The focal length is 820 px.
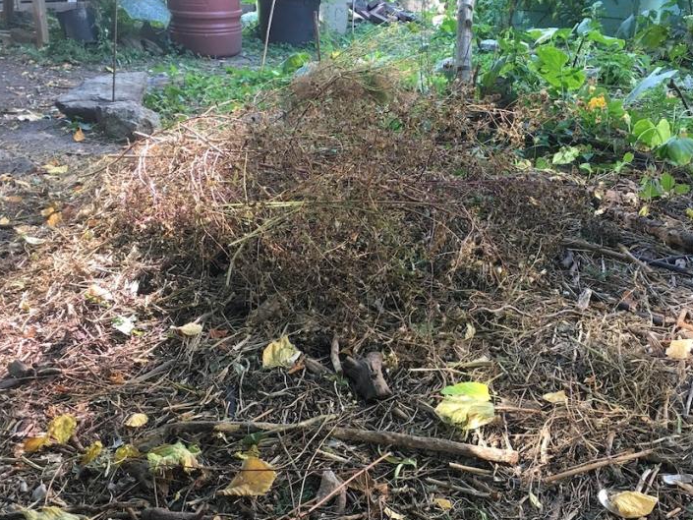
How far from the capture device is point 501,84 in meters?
5.16

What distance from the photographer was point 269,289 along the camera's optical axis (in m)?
2.91

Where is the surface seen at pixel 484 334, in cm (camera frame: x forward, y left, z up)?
(280, -47, -26)

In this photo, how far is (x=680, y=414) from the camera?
2388 millimetres

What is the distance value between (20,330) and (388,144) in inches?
64.1

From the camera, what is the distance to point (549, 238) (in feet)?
11.1

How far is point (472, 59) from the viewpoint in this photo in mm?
5957

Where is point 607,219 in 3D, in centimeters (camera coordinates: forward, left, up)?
(375, -121, 19)

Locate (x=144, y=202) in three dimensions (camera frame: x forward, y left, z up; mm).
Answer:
(3432, 812, 230)

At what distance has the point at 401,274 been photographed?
9.63 feet

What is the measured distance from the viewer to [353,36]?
8.54m

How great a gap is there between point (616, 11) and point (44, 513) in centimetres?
784

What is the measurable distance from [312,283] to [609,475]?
1.20m

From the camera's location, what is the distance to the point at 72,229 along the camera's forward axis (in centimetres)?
368

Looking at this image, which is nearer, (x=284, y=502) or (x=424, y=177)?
(x=284, y=502)

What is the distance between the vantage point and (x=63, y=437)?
2.33 m

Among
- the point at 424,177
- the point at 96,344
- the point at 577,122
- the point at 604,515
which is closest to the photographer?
the point at 604,515

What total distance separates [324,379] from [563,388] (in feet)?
2.44

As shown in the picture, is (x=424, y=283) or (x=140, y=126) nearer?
(x=424, y=283)

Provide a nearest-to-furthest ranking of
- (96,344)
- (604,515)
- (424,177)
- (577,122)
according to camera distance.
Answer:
(604,515) → (96,344) → (424,177) → (577,122)

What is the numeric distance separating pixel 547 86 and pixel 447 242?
8.11ft

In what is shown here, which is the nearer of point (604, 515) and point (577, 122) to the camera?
point (604, 515)

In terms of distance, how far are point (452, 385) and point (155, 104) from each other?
4.43 m
